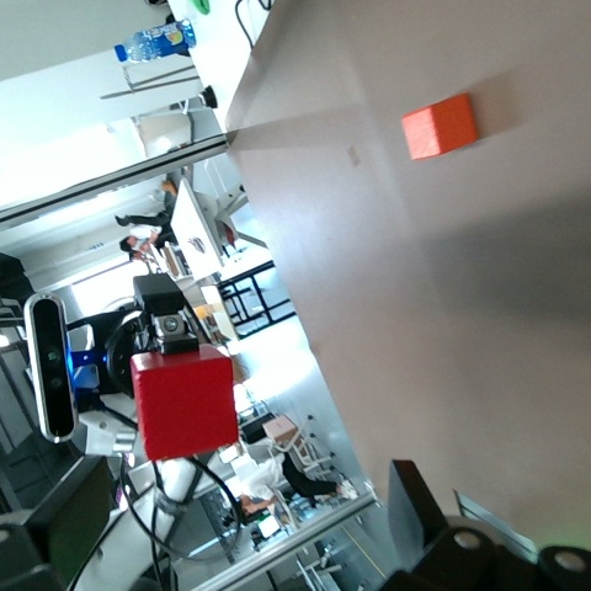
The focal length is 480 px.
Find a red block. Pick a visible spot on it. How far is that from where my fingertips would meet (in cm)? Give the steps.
Where the fingertips would meet: pixel (253, 470), depth ≈ 16.4 cm
Red block: pixel (438, 128), depth ≈ 47.6 cm
Forward = object depth − fingertip depth = 47.6 − 16.4 = 31.2 cm
Right of the fingertips ≈ 16.5 cm
Down from the fingertips ≈ -22.9 cm
Total distance = √(forward² + right² + down²) = √(31.2² + 16.5² + (-22.9)²) = 42.1 cm
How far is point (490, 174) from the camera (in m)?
0.50
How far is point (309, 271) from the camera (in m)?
1.16
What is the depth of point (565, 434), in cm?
55.2
